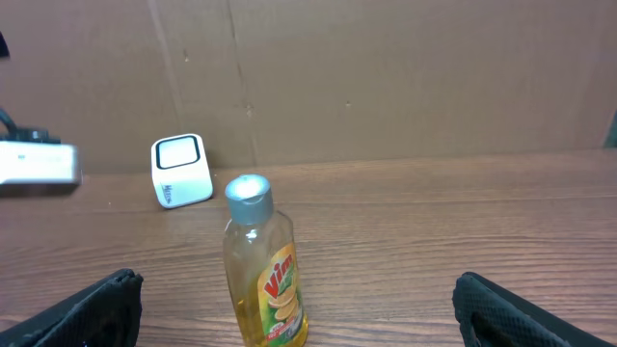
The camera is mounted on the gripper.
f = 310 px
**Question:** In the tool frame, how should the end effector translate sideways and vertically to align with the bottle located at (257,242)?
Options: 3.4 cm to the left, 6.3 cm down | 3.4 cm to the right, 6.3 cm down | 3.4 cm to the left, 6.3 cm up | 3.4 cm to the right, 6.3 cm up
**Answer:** 3.4 cm to the left, 6.3 cm down

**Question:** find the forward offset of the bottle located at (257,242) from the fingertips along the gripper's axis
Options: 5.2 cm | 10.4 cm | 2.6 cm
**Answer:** 10.4 cm

